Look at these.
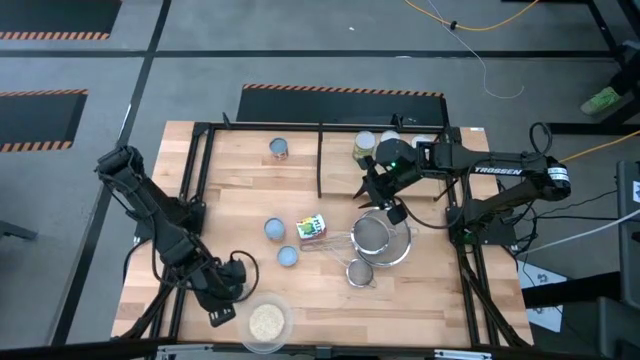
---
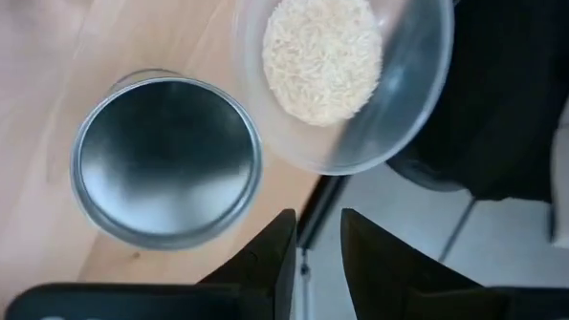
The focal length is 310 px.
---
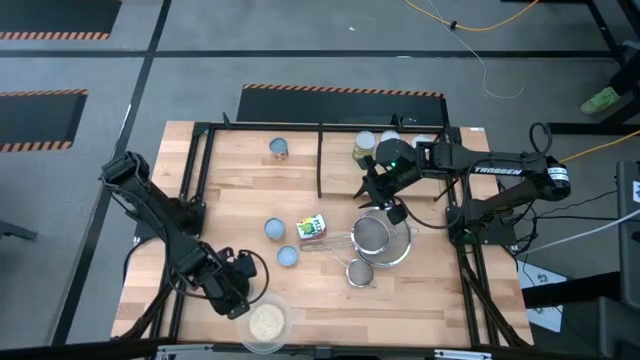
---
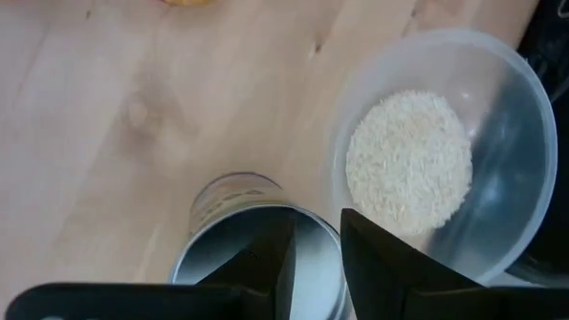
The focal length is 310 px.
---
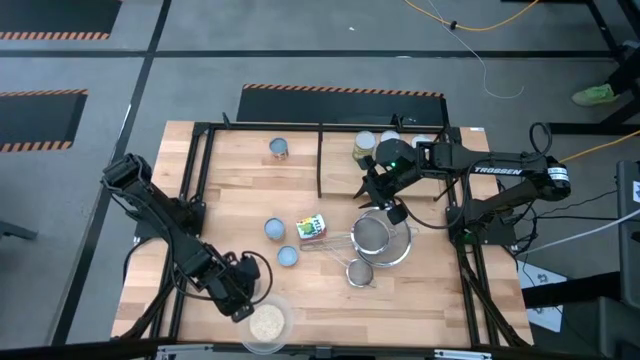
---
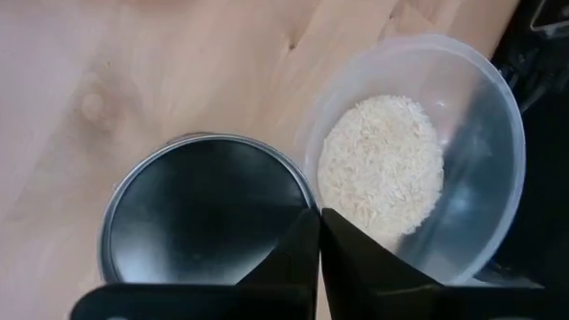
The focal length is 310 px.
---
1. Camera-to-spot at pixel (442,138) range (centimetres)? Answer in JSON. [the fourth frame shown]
{"answer_cm": 21.3}
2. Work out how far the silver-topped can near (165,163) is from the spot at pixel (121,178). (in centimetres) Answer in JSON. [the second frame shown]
{"answer_cm": 1.5}
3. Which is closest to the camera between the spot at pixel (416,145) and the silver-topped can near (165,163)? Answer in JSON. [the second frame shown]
{"answer": "silver-topped can near (165,163)"}
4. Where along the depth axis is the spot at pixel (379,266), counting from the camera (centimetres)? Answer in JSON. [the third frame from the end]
{"answer_cm": 7.0}
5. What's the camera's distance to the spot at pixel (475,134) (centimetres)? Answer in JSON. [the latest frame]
{"answer_cm": 20.3}
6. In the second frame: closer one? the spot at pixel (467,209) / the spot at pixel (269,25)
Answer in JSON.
{"answer": "spot at pixel (269,25)"}
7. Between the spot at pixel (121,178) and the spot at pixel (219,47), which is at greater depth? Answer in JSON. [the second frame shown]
{"answer": "spot at pixel (219,47)"}
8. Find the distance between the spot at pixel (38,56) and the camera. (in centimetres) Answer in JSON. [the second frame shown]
{"answer_cm": 16.3}
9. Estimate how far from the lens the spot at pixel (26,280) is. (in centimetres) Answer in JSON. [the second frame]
{"answer_cm": 19.1}
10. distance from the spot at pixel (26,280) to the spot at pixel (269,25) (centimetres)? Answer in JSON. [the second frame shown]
{"answer_cm": 22.0}
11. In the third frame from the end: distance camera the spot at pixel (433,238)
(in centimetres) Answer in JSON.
{"answer_cm": 21.6}
